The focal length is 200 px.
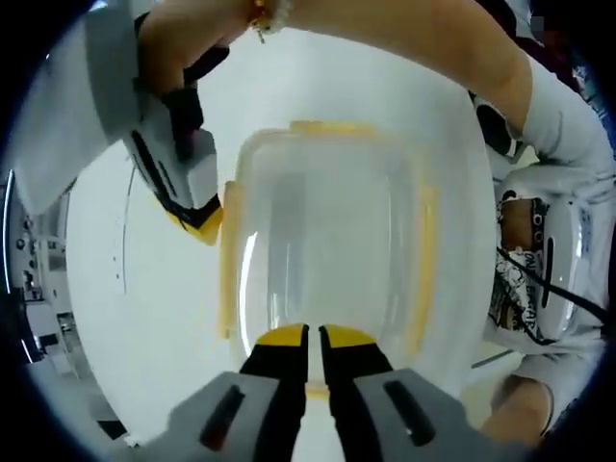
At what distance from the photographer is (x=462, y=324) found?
0.17 meters

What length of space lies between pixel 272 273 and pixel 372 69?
292mm

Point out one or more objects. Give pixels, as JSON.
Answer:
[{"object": "clear storage box", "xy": [332, 241]}, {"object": "white table", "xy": [145, 327]}]

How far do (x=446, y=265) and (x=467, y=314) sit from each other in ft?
0.24

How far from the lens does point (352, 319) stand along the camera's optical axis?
19.1 centimetres

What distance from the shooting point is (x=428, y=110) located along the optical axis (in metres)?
0.19

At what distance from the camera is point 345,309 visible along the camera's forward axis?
0.19 meters

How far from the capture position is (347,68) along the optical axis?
20.9 centimetres

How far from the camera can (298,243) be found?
20.2cm

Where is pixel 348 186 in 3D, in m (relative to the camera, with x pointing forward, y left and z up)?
(0.200, -0.036, 0.045)

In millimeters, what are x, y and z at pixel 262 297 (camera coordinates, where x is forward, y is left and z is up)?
(203, 54, -71)

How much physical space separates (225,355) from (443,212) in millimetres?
308

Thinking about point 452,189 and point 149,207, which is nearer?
point 452,189

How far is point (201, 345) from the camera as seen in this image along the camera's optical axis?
0.21 m

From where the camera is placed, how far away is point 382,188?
196 millimetres

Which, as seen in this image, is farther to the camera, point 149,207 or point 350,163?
point 149,207

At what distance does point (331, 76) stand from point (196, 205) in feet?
0.78

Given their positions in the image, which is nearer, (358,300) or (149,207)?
(358,300)
